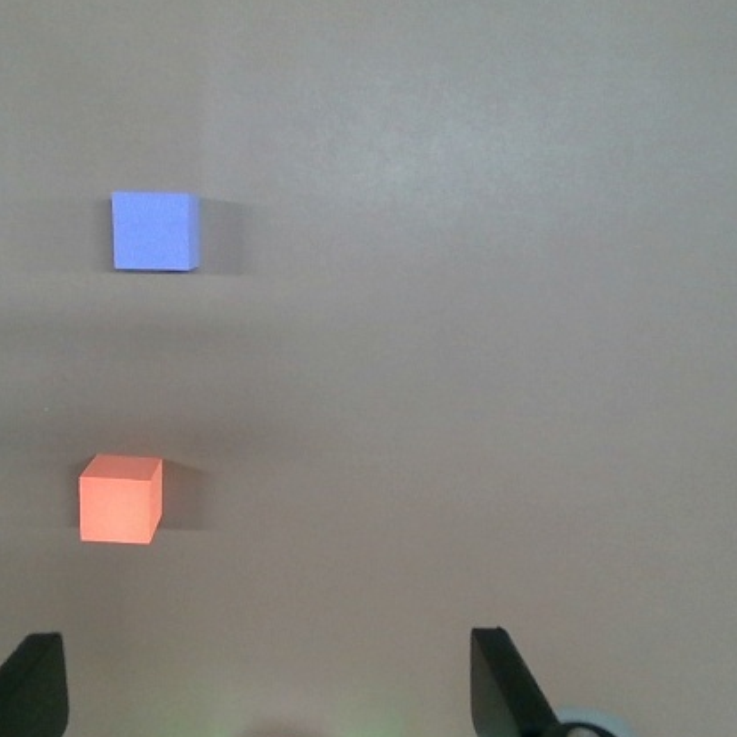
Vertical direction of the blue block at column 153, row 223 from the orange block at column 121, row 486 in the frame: up
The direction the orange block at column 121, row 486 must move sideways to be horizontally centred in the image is right.
